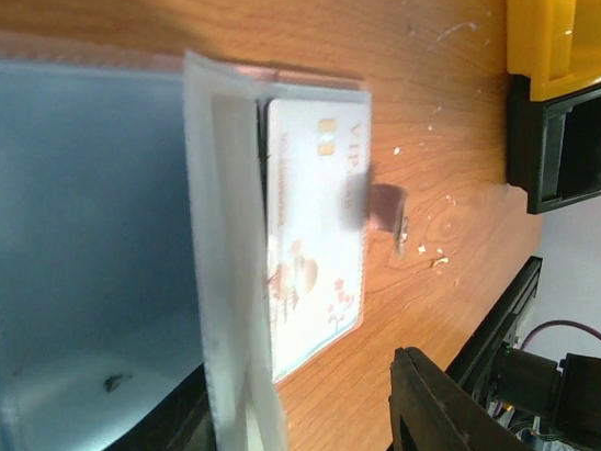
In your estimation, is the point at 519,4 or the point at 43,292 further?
the point at 519,4

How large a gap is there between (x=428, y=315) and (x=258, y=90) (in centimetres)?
21.9

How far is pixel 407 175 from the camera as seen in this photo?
0.713 feet

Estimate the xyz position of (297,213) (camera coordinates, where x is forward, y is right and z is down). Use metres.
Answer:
(0.134, -0.001, -0.004)

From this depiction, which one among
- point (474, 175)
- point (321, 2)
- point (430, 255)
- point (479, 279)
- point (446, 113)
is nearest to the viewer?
point (321, 2)

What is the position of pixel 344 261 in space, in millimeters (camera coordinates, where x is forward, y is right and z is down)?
(165, 17, 14)

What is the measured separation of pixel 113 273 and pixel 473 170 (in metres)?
0.280

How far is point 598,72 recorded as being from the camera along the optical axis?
0.984 ft

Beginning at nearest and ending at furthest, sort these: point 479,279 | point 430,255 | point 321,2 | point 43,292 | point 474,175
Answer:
point 43,292, point 321,2, point 430,255, point 474,175, point 479,279

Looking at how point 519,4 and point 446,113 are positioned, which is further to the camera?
point 519,4

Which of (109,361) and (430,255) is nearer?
(109,361)

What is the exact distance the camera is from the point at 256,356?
0.112m

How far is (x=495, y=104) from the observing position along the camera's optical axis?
0.326 meters

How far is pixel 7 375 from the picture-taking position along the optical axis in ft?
0.250

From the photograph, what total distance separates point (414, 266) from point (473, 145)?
109 millimetres

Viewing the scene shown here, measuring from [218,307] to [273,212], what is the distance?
0.044 metres

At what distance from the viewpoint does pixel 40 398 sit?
3.20 inches

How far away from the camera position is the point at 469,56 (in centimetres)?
26.1

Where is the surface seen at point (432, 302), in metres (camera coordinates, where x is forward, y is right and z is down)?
(0.288, 0.089, 0.052)

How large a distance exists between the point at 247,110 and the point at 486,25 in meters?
0.238

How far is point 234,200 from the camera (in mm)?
101

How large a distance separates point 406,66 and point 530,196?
24.7cm

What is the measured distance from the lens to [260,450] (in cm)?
10.7
